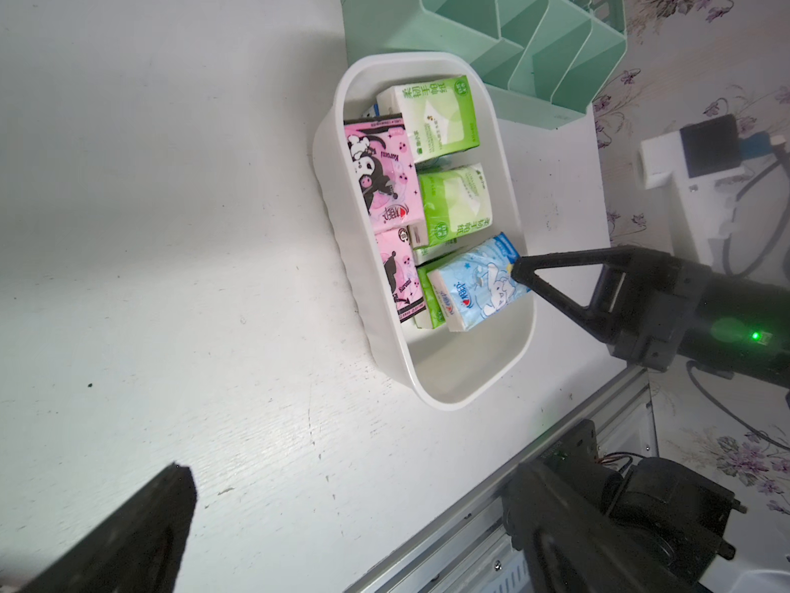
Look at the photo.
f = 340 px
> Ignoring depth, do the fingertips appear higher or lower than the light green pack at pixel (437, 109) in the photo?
Lower
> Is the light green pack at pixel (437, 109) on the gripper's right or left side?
Right
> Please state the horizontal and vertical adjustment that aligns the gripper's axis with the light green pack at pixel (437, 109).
Right 6.3 cm, up 8.5 cm
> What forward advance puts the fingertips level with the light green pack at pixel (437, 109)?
22.7 cm
